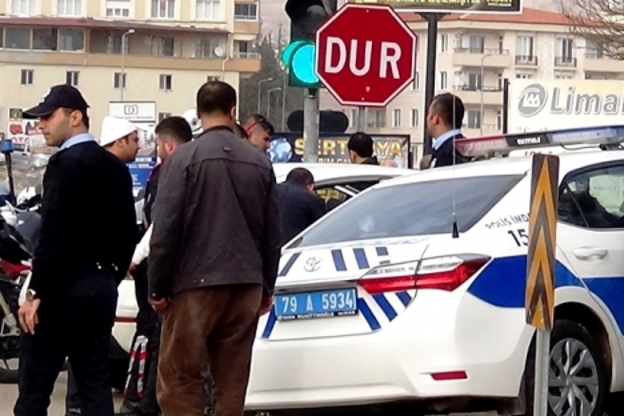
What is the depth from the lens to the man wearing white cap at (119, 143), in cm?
918.8
